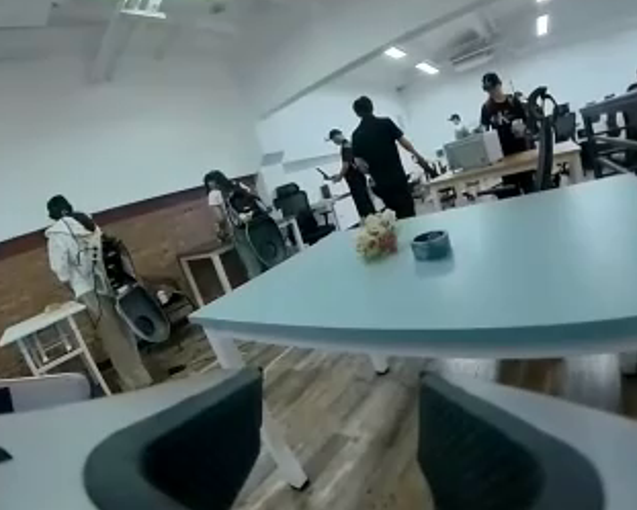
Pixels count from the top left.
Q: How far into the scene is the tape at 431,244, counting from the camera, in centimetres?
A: ~66 cm.
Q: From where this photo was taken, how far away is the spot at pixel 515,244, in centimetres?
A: ~58 cm.
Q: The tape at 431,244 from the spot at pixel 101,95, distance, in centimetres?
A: ~360 cm.
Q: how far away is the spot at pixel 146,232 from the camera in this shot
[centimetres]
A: ~307 cm.
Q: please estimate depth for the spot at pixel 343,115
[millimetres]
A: ~5660 mm.
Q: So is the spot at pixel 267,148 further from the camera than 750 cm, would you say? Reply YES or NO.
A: NO.
